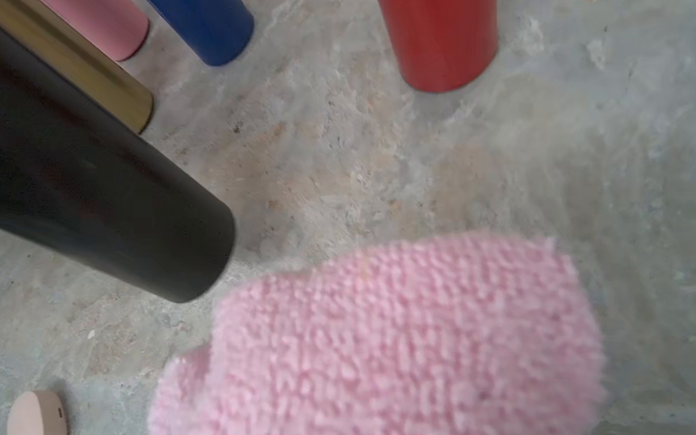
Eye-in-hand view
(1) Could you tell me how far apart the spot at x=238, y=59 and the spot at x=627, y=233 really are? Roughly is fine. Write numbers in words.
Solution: thirty-three centimetres
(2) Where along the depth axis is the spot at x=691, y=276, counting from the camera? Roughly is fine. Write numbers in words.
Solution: twenty centimetres
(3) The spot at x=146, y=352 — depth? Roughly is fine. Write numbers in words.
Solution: thirty centimetres
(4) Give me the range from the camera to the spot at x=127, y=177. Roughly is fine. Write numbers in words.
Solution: sixteen centimetres
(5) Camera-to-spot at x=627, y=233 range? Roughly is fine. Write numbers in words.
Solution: twenty-two centimetres
